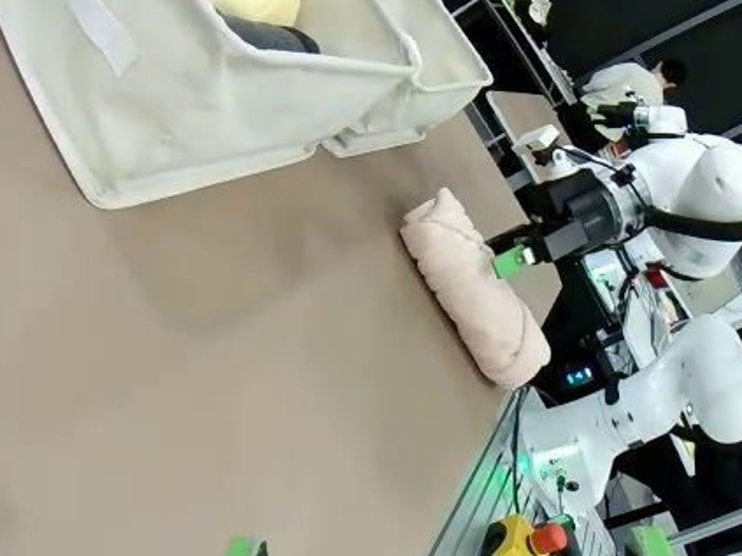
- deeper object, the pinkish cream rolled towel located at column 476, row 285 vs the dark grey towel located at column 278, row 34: the pinkish cream rolled towel
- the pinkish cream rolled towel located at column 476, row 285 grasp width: 7cm
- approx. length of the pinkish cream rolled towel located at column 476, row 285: 21cm
